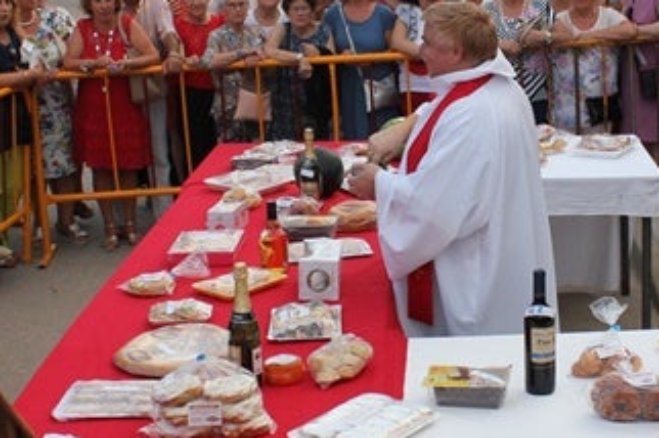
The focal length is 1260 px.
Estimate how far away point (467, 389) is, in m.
3.740
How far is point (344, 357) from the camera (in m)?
4.008
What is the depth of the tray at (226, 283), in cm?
483.6
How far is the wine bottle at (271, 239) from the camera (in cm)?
519.9
